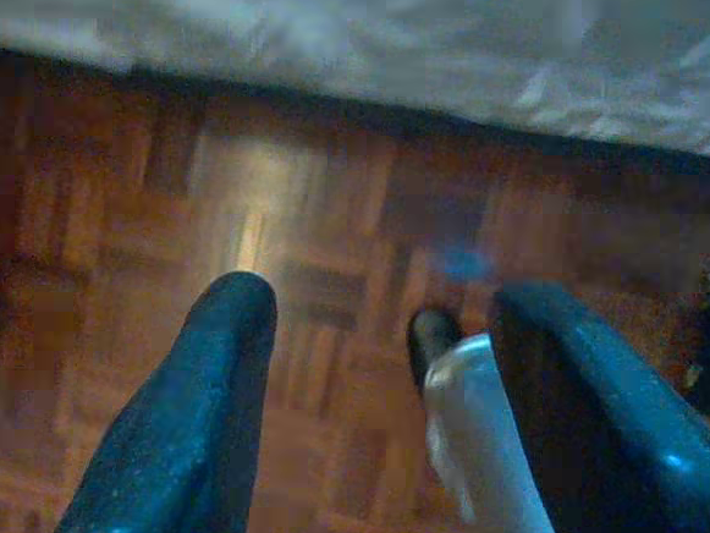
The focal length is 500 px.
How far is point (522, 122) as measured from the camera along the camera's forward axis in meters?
0.432

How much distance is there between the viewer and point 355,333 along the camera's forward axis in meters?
0.650

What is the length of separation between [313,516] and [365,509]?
0.240ft

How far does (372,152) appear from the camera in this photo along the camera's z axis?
637mm

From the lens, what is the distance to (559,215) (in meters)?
0.622

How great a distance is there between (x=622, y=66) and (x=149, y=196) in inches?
22.31

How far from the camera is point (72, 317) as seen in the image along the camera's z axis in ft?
2.255

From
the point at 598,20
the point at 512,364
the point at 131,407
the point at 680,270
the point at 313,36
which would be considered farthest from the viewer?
the point at 680,270

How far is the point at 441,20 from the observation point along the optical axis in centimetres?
30.1

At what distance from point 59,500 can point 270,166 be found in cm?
57.1

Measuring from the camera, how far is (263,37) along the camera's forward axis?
0.344 m

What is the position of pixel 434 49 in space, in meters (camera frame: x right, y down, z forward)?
(0.053, -0.145, 0.334)

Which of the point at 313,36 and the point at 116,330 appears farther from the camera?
the point at 116,330

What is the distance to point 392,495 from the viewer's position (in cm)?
66.1

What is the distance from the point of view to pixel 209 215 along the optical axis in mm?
658

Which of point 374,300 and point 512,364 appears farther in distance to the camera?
point 374,300

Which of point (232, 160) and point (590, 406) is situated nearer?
point (590, 406)

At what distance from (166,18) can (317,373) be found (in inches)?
17.81

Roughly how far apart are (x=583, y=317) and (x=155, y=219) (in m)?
0.666

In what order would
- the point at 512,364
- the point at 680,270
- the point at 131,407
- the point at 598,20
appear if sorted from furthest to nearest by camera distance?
the point at 680,270 > the point at 598,20 > the point at 512,364 > the point at 131,407

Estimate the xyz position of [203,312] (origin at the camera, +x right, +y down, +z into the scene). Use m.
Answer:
(-0.025, 0.008, 0.082)

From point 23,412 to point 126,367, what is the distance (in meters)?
0.180

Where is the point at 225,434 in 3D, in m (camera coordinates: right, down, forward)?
(-0.016, 0.020, 0.060)
